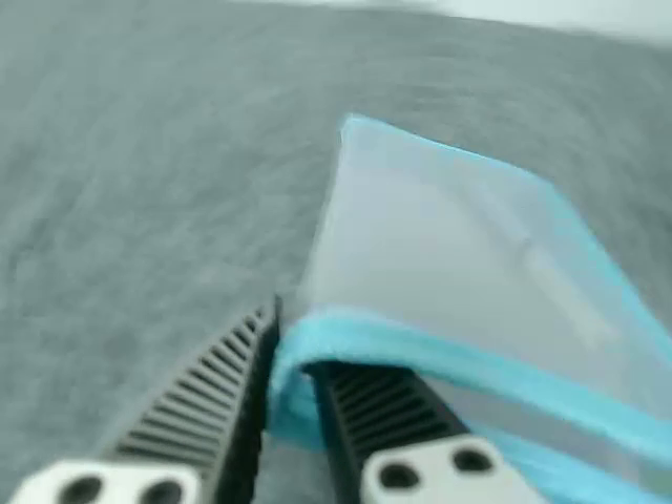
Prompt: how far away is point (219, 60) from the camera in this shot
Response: 32.9 centimetres

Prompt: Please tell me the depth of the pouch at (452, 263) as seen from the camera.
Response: 23.0 centimetres

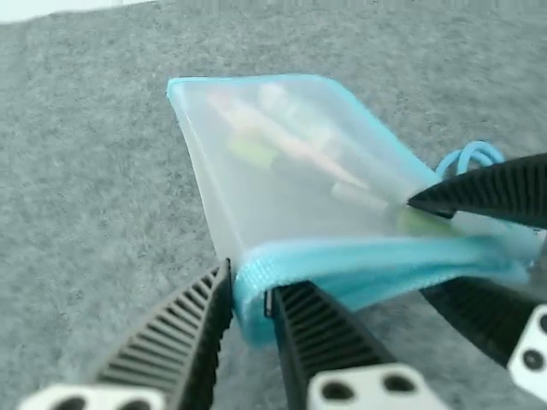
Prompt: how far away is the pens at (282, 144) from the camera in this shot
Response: 23.1 centimetres

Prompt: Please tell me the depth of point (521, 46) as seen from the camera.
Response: 31.8 centimetres

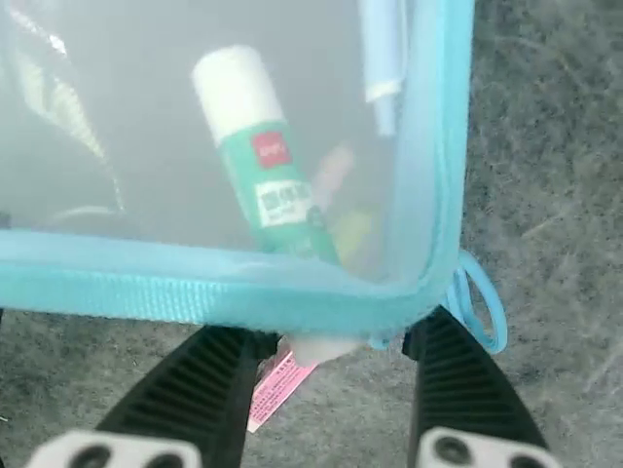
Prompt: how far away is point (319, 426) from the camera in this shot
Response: 24.8 centimetres

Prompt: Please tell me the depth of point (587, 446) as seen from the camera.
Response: 25.2 centimetres

